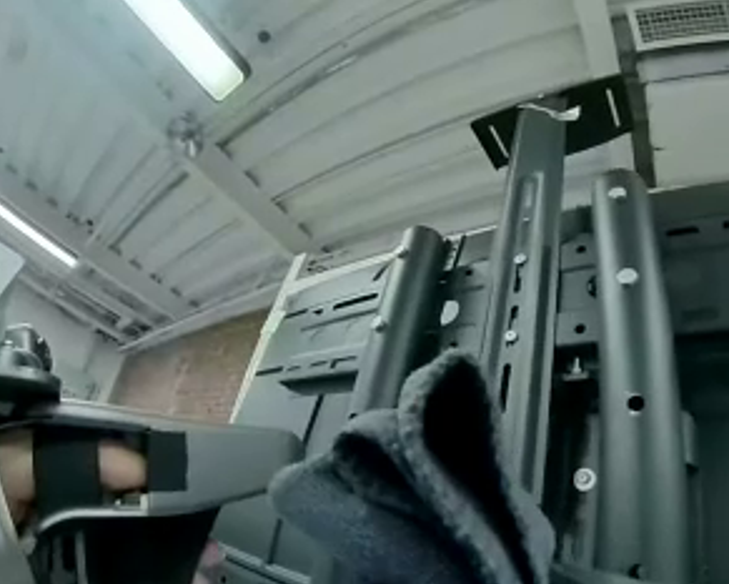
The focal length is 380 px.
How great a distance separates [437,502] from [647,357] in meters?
0.180

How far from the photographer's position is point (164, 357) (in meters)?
4.235

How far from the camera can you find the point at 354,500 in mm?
81

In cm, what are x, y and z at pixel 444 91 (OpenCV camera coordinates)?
(31.1, -92.6, 169.9)

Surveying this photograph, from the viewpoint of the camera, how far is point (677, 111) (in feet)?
3.316

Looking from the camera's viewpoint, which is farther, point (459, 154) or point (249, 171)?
point (249, 171)

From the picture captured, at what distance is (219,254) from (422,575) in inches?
141.68

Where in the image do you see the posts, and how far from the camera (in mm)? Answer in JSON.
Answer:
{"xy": [620, 354], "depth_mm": 186}

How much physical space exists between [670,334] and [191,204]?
326.0cm

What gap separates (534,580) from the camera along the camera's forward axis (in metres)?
0.056

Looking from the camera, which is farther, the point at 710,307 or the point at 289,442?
the point at 710,307

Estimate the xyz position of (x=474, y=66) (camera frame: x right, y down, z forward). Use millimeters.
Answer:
(404, -991, 1553)

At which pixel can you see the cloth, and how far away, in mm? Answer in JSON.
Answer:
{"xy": [444, 527], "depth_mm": 61}

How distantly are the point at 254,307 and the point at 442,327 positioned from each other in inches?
115.57

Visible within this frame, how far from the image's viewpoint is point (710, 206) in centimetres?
35.7

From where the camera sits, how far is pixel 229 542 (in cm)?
52.0

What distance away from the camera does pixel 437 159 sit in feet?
6.554

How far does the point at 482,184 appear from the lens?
1998mm

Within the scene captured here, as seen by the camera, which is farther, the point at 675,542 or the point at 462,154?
the point at 462,154
